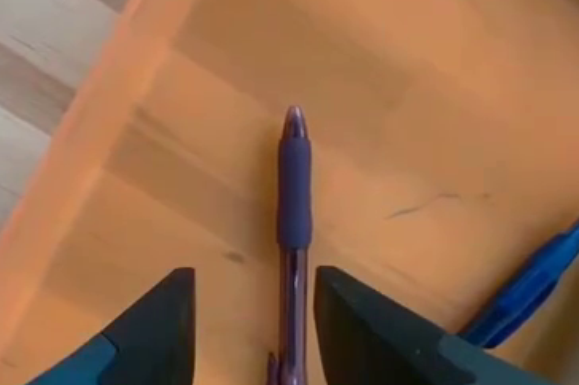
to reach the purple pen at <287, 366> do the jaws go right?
Yes.

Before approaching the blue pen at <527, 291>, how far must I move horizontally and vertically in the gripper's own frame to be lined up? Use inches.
Right by 3.9 inches and down by 1.5 inches.

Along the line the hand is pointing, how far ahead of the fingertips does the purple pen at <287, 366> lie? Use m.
0.048 meters.

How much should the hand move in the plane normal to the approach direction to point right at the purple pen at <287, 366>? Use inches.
Right by 0.6 inches and down by 2.3 inches.

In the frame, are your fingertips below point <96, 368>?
No.

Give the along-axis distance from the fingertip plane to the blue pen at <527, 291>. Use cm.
6.3 centimeters.

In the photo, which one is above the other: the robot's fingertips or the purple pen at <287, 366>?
The robot's fingertips.

